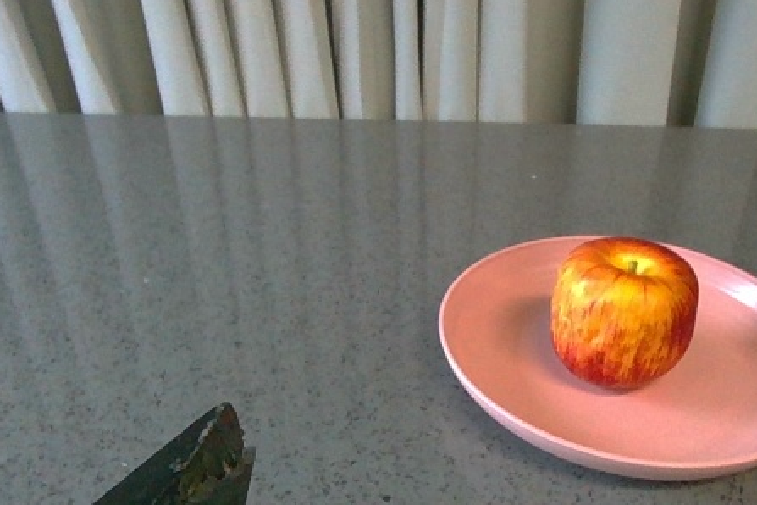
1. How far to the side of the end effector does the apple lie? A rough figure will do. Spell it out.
seven centimetres right
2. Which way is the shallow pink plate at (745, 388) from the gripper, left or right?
right
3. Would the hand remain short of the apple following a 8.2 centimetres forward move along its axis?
yes
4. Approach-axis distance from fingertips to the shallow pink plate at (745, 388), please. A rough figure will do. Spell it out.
eighteen centimetres
